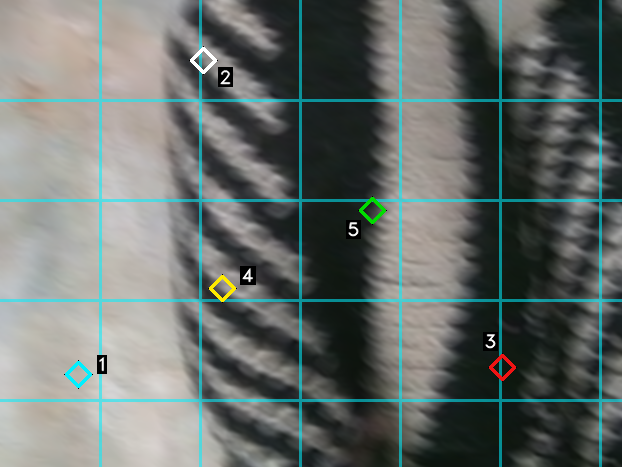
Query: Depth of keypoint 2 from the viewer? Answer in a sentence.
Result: Judging by eye, keypoint 2 is 88 mm from the camera.
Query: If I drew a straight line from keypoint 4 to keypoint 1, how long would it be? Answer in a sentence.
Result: In the real scene, keypoint 4 and keypoint 1 are separated by 70 mm, point to point.
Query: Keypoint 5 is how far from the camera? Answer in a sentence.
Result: The estimated depth of keypoint 5 from the camera is 82 mm.
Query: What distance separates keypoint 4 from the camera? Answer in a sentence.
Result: Keypoint 4 has a depth from the camera of 83 mm.
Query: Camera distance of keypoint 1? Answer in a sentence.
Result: The camera's distance to keypoint 1 comes out to 144 mm.
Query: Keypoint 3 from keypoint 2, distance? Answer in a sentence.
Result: In the real scene, keypoint 3 and keypoint 2 are separated by 41 mm, point to point.
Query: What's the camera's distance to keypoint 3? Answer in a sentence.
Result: Seen from the camera, keypoint 3 lies at a depth of 82 mm.
